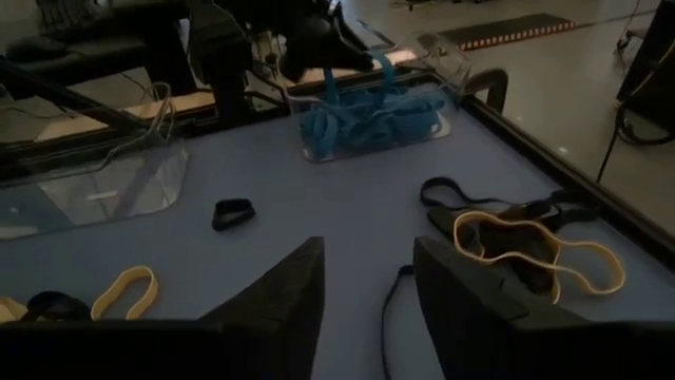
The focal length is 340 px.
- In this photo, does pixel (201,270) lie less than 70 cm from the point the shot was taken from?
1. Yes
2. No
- 1
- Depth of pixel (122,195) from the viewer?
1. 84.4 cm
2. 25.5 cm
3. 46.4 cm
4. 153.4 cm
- 3
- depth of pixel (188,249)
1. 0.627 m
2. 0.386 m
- 2
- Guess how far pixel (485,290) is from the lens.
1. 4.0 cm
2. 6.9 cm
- 2
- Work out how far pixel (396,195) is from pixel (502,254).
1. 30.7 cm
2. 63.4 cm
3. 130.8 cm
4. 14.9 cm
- 4
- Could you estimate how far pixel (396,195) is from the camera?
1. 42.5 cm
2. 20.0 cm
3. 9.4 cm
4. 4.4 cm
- 1
